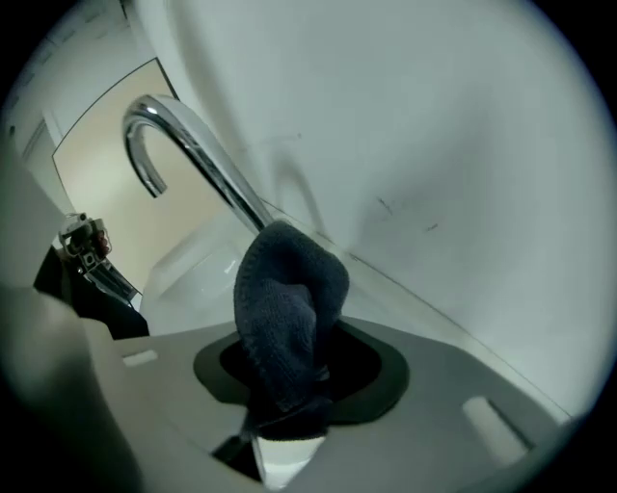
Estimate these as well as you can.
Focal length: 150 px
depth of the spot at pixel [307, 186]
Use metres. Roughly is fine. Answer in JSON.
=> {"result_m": 0.15}
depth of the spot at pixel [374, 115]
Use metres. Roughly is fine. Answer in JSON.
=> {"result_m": 0.05}
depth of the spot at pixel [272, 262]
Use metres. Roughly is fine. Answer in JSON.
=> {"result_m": 0.08}
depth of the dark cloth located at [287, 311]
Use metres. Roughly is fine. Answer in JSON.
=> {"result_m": 0.07}
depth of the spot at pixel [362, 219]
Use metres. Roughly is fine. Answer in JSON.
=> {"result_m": 0.11}
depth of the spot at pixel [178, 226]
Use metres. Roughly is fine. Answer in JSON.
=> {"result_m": 0.70}
